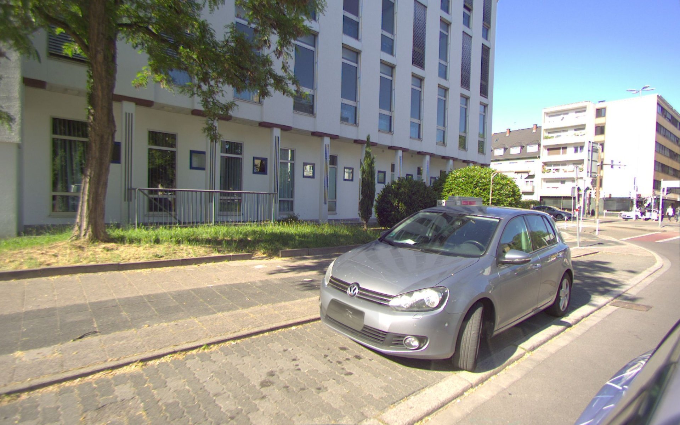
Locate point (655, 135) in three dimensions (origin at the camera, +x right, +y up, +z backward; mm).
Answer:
(48010, 10582, -52781)

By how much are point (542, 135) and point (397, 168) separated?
61.7 metres

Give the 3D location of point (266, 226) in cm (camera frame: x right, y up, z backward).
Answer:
(-204, -51, -1040)

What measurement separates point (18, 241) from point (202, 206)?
6015mm

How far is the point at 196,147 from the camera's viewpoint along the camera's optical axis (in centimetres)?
1227

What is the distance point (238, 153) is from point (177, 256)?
739 cm

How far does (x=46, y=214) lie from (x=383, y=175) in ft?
46.0

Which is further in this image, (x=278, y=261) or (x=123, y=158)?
(x=123, y=158)

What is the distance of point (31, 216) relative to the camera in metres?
9.51

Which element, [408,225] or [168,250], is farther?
[168,250]

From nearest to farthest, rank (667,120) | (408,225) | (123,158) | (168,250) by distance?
1. (408,225)
2. (168,250)
3. (123,158)
4. (667,120)

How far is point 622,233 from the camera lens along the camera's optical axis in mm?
20283

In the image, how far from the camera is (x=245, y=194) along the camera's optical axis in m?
13.5

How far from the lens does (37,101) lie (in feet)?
31.2

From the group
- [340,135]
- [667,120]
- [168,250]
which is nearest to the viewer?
[168,250]

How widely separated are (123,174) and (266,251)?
490 centimetres

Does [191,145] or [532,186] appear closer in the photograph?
[191,145]

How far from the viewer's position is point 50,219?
32.0ft

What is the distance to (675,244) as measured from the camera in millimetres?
14937

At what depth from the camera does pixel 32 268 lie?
17.0 ft

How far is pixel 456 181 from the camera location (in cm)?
1805

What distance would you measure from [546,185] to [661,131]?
16593mm

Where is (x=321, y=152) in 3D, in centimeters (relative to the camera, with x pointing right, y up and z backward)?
(-56, 223, -1459)
